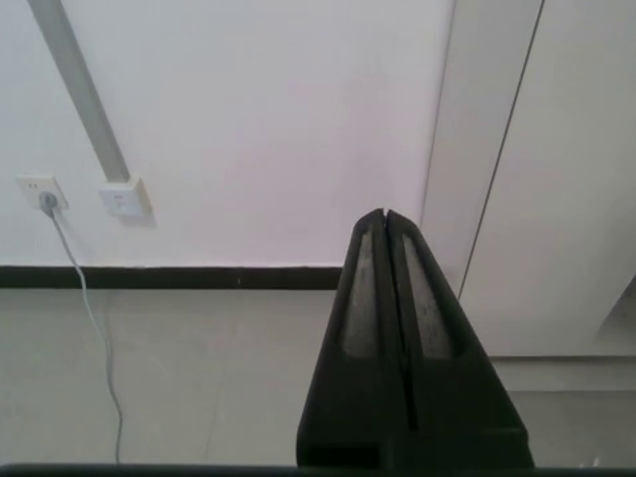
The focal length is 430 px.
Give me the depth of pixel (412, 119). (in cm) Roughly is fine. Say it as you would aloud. seventy-eight centimetres
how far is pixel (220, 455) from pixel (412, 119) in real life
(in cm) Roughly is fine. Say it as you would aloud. seventy-two centimetres
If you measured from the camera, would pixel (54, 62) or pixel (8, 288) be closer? pixel (54, 62)
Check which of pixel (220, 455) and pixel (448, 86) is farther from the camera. pixel (220, 455)
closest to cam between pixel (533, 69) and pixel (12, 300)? pixel (533, 69)
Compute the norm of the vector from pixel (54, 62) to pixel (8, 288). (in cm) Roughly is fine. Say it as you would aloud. sixty-three centimetres
